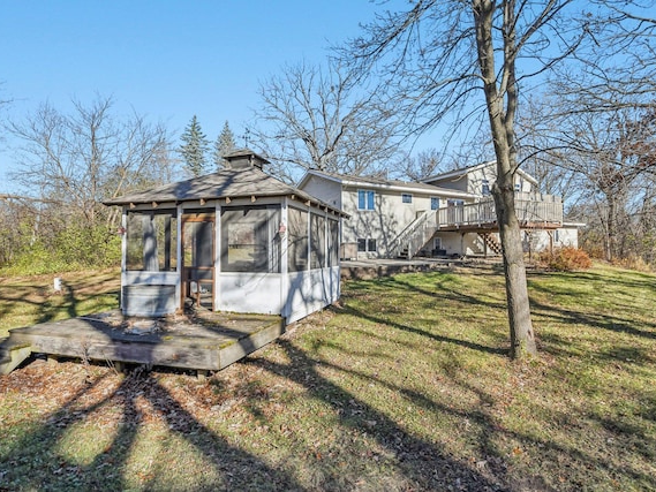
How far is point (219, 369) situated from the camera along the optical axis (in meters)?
4.72

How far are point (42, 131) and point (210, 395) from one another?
20.0 m

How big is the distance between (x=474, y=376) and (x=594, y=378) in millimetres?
1496

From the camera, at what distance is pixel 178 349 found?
487 centimetres

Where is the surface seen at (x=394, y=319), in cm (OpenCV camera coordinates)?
(143, 157, 760)

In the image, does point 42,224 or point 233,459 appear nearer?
point 233,459

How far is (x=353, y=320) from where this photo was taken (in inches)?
304

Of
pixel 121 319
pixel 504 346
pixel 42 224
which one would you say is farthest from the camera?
pixel 42 224

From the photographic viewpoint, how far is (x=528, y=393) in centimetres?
430

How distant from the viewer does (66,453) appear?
3.45 m

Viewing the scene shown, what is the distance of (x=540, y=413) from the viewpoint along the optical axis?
12.7 ft

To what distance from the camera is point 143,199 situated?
284 inches

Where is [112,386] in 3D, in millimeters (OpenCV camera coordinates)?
(-2944, 1925, 5013)

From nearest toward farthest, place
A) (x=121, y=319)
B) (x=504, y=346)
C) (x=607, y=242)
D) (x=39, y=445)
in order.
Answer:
1. (x=39, y=445)
2. (x=504, y=346)
3. (x=121, y=319)
4. (x=607, y=242)

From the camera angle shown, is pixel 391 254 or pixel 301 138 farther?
pixel 301 138

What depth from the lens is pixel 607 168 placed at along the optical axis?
4.55 metres

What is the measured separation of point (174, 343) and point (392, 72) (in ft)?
17.5

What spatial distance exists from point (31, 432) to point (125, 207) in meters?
4.74

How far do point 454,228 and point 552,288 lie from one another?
807cm

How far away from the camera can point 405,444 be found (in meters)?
3.41

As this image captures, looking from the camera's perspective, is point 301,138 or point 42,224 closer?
point 42,224

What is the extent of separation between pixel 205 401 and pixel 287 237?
326cm

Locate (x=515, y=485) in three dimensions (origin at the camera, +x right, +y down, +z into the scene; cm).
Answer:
(148, 189, 278)
